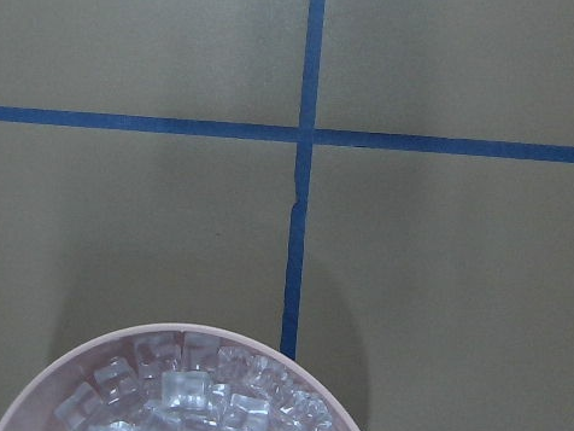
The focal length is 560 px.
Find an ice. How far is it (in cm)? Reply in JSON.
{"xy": [185, 388], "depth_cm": 28.9}
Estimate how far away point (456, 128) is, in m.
0.355
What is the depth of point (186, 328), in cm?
26.4
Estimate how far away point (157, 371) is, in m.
0.306
